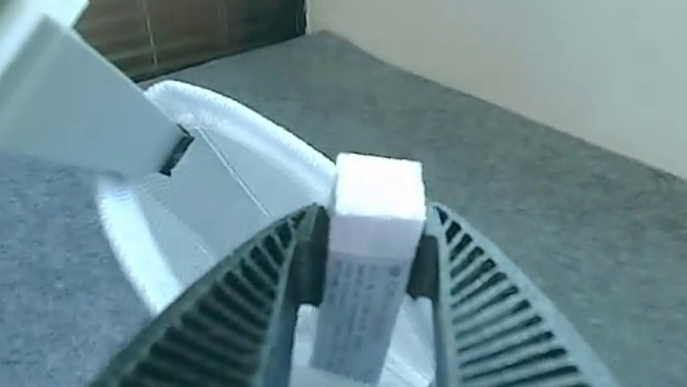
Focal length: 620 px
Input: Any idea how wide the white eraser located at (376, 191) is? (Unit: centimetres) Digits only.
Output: 1.7
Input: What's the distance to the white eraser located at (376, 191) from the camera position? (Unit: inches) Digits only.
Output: 4.7
